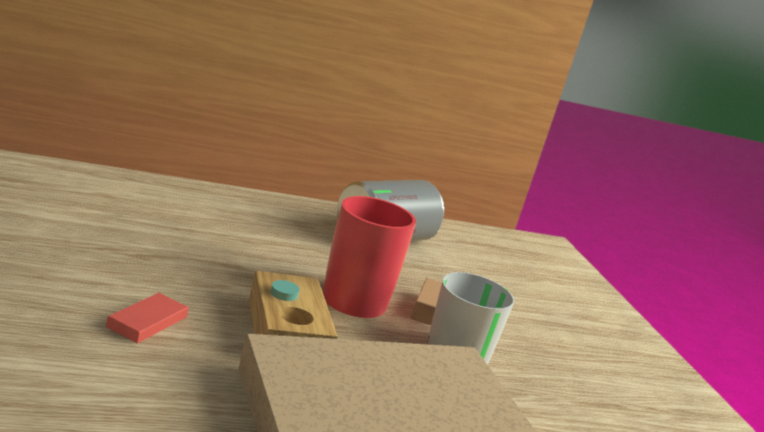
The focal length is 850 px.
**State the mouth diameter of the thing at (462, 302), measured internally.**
6.6 centimeters

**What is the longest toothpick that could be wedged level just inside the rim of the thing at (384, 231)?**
6.7 centimeters

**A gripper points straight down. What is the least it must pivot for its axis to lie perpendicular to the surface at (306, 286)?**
0 degrees

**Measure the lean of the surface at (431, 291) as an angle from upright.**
90 degrees

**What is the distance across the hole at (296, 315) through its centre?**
3.0 centimeters

